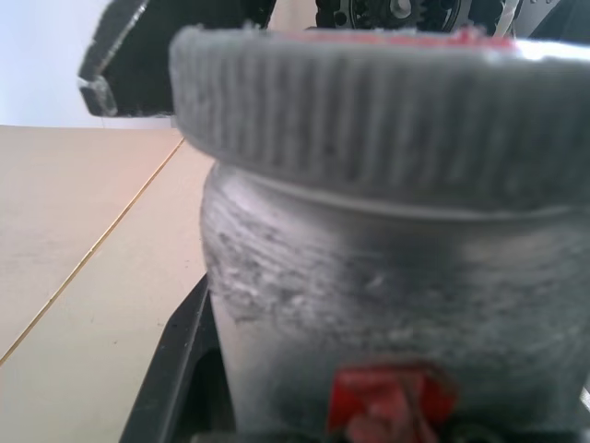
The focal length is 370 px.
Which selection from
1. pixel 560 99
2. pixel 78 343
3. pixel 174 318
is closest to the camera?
pixel 560 99

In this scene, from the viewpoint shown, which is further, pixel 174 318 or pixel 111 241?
pixel 111 241

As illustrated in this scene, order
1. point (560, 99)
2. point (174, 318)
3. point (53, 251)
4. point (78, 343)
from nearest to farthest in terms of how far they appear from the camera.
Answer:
point (560, 99)
point (174, 318)
point (78, 343)
point (53, 251)

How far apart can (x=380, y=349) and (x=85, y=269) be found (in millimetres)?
335

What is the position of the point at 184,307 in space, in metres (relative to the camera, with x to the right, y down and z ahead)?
(-0.023, 0.018, 0.075)

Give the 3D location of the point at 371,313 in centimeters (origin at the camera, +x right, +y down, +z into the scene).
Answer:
(1.3, 1.5, 6.1)

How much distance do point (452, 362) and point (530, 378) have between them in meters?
0.014

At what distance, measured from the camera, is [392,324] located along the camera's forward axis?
0.061 m

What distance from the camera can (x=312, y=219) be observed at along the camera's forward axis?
60 mm

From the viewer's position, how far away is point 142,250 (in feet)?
1.149

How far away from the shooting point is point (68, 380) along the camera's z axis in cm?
23.2

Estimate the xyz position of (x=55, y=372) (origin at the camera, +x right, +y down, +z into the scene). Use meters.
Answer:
(-0.159, 0.099, 0.237)

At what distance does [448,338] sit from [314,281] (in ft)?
0.080

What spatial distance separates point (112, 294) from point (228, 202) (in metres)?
0.279

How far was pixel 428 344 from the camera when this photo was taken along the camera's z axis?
6.1 cm

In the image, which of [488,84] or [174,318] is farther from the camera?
[174,318]

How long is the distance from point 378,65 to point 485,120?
0.053 ft

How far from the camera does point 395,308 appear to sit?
0.061m

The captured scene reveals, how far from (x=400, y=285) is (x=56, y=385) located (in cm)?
25.8

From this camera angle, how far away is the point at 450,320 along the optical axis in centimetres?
6.0

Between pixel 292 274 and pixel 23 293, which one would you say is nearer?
pixel 292 274

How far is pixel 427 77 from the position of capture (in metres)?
0.047

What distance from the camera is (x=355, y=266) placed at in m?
0.060
